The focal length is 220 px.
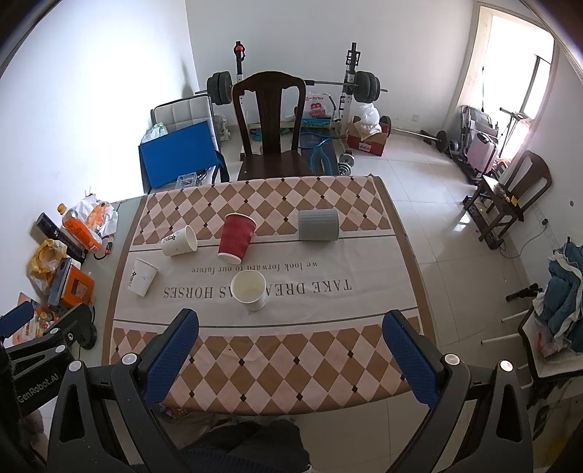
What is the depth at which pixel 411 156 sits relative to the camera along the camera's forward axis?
211.2 centimetres

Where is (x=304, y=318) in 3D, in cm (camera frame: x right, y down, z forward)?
(3.4, 16.6, 50.6)

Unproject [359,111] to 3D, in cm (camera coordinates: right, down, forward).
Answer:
(68.1, -134.3, 184.5)

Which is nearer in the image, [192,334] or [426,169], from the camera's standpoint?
[192,334]

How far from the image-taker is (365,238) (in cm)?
62.7

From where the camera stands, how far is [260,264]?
582mm

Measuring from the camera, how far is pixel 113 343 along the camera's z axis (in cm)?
44.2

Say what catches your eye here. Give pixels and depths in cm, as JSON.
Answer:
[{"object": "grey ribbed cup", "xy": [318, 225], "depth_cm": 55.9}, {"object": "red ribbed cup", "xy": [236, 237], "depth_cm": 54.7}]

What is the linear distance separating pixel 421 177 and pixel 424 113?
1.061 m

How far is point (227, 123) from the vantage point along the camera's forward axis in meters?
2.202

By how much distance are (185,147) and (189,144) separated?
0.029m

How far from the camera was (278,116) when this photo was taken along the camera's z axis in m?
1.191

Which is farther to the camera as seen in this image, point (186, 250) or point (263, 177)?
point (263, 177)

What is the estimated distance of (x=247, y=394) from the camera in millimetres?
408

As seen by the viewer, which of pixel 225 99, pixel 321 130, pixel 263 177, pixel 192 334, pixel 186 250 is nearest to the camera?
pixel 192 334

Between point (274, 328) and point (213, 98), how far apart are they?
1.923m

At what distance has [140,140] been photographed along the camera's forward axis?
1.016 meters

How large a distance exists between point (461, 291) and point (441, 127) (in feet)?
7.646
